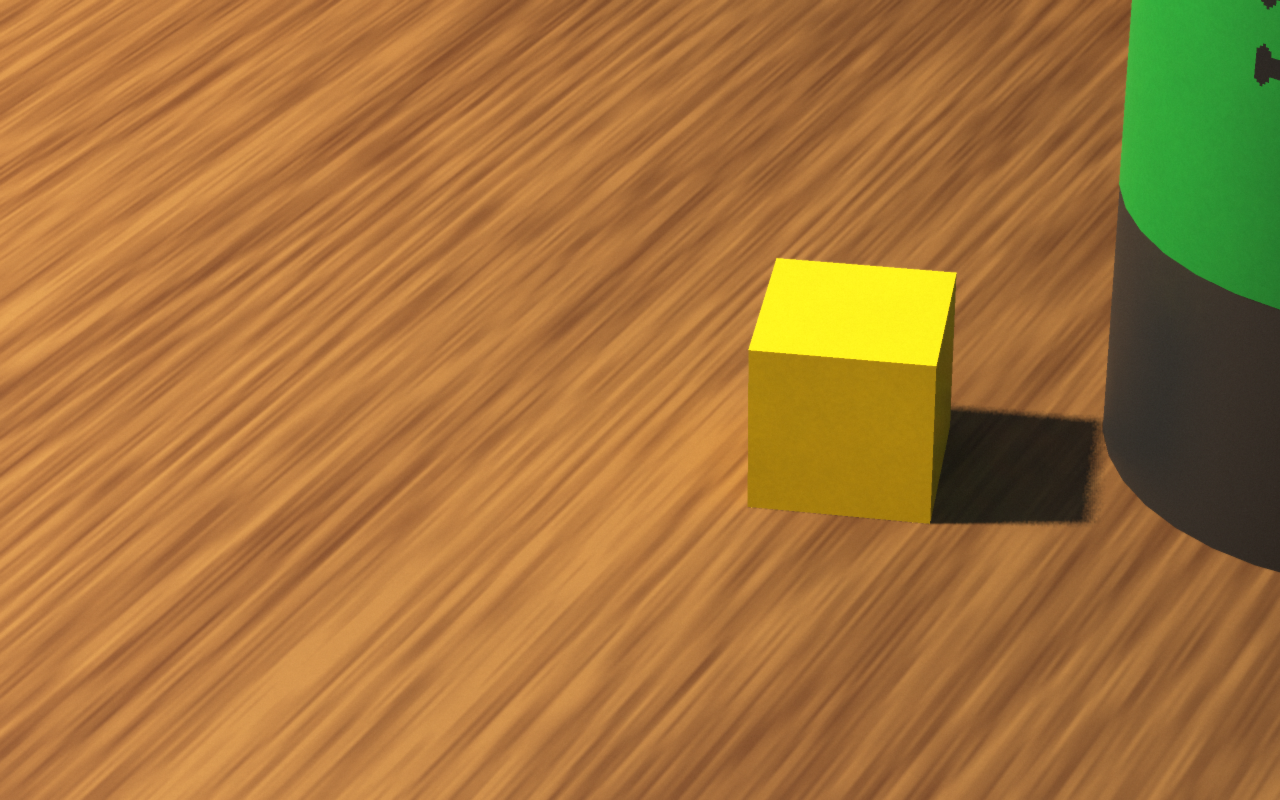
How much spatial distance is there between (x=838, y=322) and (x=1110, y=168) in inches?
4.20

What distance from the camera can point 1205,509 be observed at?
465mm

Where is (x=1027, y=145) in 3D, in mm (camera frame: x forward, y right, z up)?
(567, 64, 42)

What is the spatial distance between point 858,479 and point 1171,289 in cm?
5.0

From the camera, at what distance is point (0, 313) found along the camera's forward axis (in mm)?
525

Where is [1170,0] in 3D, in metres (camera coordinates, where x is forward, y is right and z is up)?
(0.439, 0.068, 0.051)

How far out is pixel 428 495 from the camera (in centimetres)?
48.0

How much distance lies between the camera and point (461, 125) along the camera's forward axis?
1.889 feet

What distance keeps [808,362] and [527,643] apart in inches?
2.13

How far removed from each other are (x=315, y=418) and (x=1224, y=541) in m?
0.131

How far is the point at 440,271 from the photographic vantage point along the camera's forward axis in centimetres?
53.4

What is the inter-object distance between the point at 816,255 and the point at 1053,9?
9.9 cm

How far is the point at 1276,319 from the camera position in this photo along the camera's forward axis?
443mm

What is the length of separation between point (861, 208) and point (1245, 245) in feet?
0.382

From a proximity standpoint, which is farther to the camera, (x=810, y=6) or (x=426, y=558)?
(x=810, y=6)

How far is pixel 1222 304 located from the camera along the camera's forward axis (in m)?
0.449

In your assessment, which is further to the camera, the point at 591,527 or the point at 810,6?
the point at 810,6

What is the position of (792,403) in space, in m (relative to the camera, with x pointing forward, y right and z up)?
(0.467, 0.021, 0.000)

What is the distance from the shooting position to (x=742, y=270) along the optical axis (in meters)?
0.533

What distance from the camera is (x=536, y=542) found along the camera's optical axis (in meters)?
0.470
